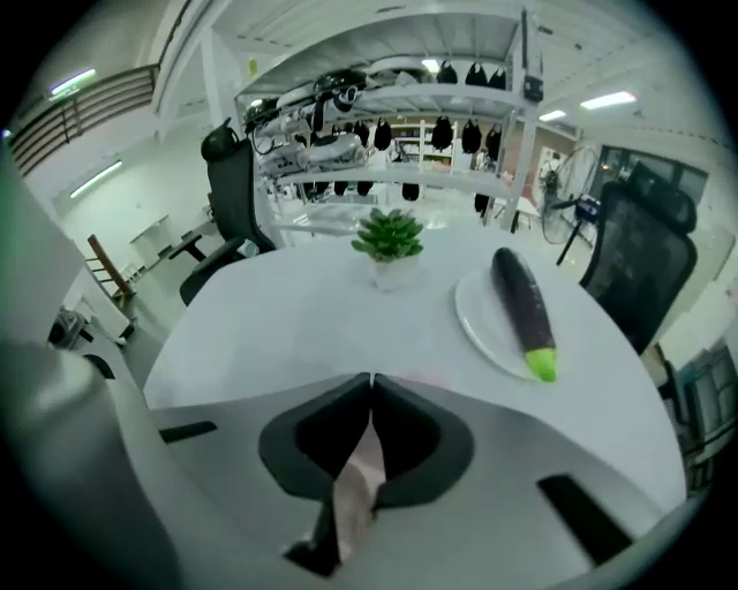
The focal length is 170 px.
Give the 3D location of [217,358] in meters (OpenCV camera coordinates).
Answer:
(-0.166, 0.075, 0.145)

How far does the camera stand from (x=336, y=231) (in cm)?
121.2

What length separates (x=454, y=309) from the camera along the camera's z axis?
177 mm

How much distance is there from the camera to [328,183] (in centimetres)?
170.6

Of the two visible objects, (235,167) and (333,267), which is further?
(235,167)

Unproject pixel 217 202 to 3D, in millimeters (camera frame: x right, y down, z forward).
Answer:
(-864, -500, 728)

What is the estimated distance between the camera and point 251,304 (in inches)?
8.01

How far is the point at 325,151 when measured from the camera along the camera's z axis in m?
0.902

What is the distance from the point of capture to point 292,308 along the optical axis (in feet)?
0.640

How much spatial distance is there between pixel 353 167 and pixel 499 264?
121.3cm

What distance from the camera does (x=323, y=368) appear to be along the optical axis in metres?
0.142

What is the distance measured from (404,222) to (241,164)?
2.860 ft

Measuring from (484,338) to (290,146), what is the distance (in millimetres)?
1743

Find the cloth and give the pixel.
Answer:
[359,485]

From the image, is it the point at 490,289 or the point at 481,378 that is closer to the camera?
the point at 481,378

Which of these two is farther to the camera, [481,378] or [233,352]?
[233,352]

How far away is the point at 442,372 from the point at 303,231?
150.8 centimetres

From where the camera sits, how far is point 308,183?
1723 mm
